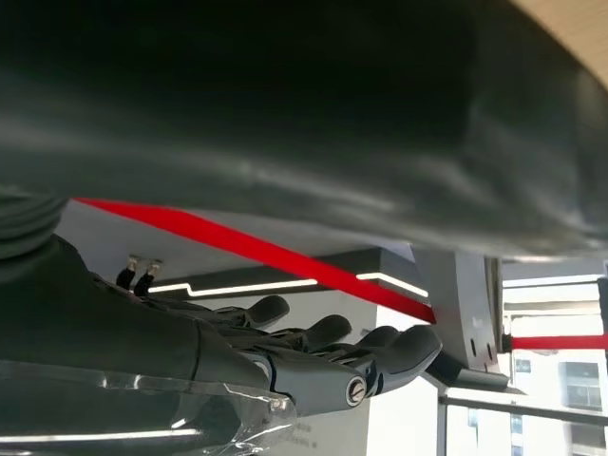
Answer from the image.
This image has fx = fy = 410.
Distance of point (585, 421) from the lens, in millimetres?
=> The depth is 2767 millimetres.
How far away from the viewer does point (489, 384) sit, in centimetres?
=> About 107.7 centimetres.
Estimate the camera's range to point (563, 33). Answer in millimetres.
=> Maybe 338 millimetres.
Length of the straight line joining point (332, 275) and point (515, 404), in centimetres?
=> Best guess: 297.4 centimetres.
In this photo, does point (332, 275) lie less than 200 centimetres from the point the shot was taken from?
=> yes
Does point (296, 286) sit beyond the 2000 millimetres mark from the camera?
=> yes
